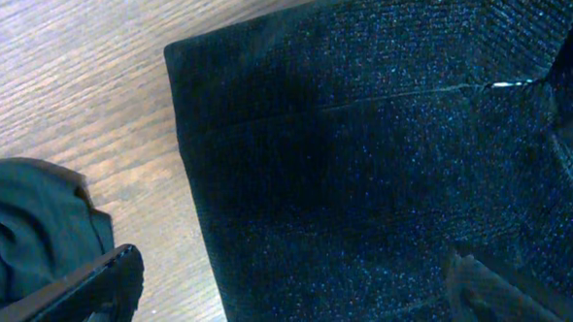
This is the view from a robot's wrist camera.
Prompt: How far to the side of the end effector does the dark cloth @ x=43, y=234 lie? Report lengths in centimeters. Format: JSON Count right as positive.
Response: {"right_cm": -17.7}

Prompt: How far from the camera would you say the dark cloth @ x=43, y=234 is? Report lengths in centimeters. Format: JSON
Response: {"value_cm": 22.8}

